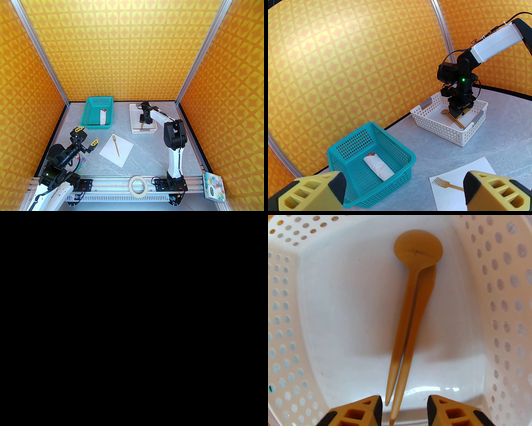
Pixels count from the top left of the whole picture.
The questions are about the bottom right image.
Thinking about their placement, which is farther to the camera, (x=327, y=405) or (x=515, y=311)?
(x=327, y=405)

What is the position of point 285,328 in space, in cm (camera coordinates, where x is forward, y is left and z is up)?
(10.4, 12.2, 0.0)

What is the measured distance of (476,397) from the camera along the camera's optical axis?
121mm

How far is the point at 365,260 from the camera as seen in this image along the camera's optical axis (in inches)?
4.47

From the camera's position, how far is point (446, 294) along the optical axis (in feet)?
0.368

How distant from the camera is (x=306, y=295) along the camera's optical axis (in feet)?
0.400

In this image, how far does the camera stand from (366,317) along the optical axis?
12.0 cm

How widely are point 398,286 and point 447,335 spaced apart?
0.194ft

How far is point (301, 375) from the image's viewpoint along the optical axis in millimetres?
116

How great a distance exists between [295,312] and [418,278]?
5.42 inches

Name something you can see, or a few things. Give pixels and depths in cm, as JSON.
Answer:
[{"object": "round-bowled spoon", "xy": [418, 249], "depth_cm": 10.0}]

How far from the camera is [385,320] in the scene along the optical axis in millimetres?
119

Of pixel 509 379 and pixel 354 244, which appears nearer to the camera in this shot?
pixel 509 379

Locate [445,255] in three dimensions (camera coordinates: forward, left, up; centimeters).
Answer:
(10.7, -4.0, 6.5)

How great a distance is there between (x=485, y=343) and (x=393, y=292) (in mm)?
94

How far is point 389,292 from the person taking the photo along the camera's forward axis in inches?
4.55

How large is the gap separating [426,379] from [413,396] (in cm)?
2.4
